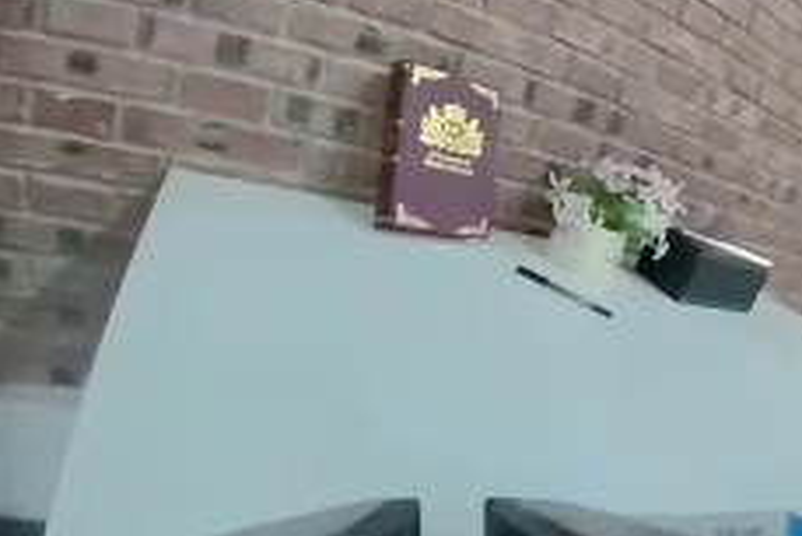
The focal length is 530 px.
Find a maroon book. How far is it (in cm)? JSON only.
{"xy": [443, 134], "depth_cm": 69.0}
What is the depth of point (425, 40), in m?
0.71
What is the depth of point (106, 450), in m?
0.24
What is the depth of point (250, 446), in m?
0.28
